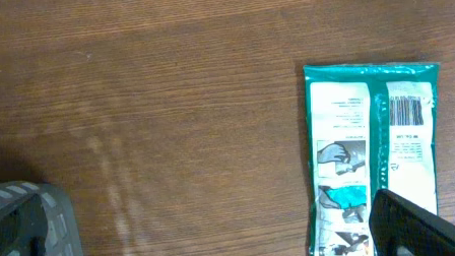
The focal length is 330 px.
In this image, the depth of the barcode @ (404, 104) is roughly 34.7 centimeters.
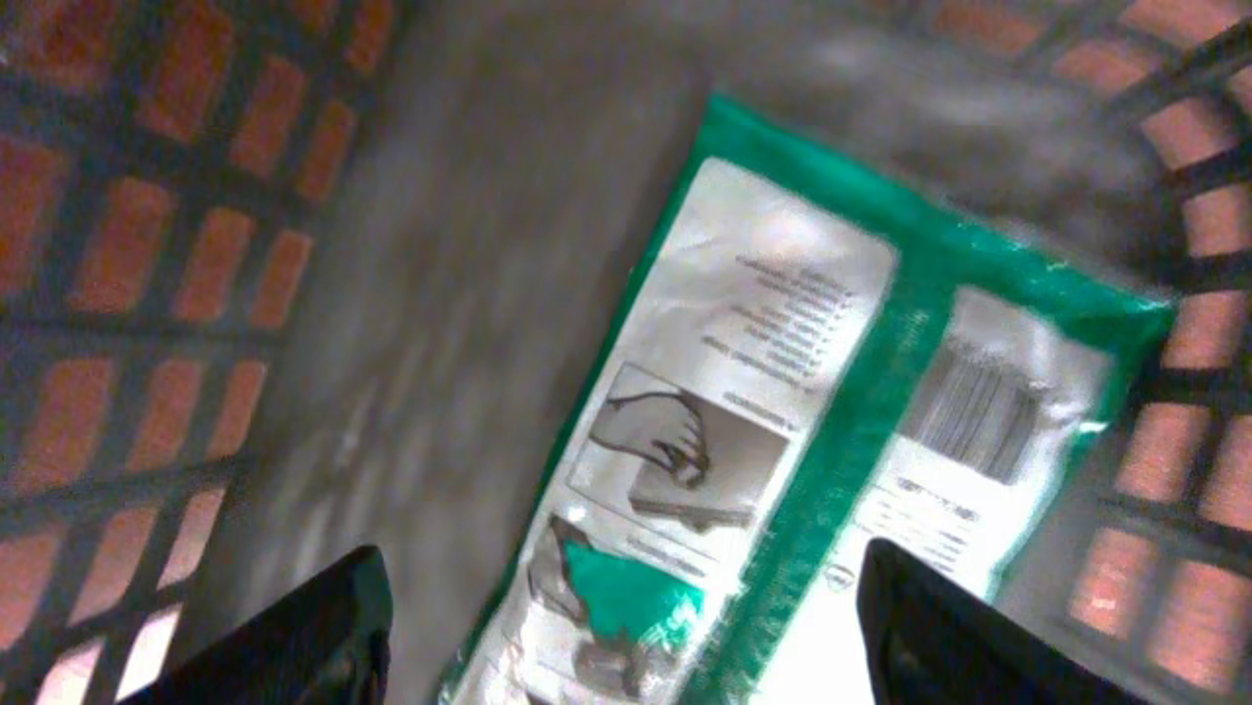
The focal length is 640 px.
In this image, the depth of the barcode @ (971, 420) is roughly 17.5 centimeters.
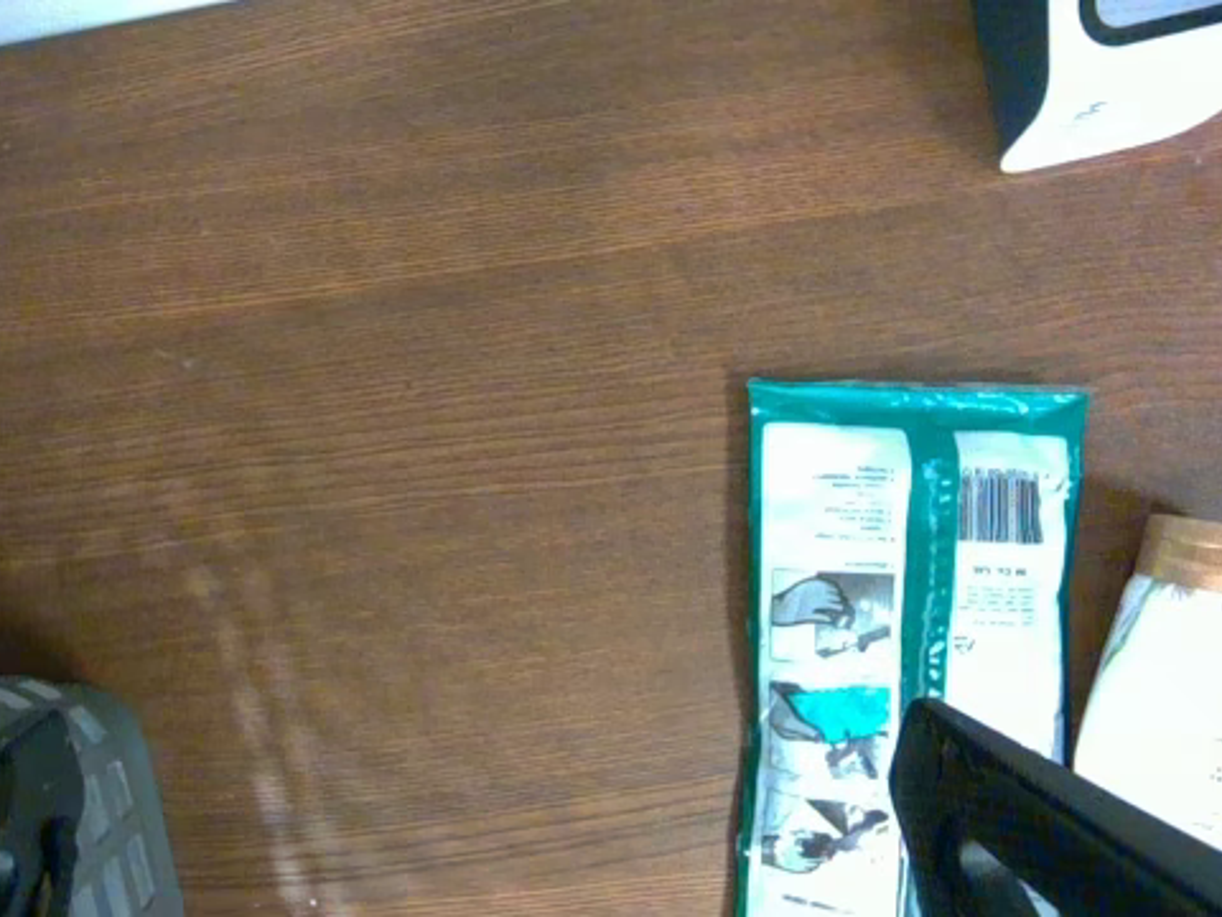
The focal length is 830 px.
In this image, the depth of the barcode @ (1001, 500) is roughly 34.4 centimeters.
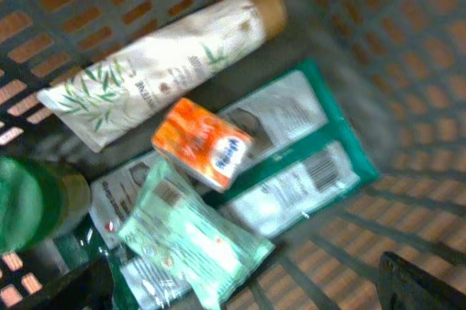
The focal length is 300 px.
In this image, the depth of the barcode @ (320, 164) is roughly 29.3 centimeters.
